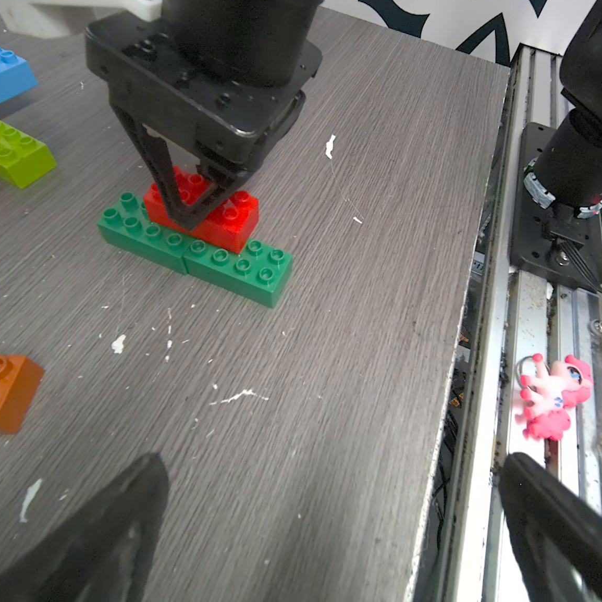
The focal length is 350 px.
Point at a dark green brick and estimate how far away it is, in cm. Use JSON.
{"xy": [128, 229], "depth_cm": 22.8}
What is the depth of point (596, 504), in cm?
19.2
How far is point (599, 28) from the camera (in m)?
0.24
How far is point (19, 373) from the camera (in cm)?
17.5
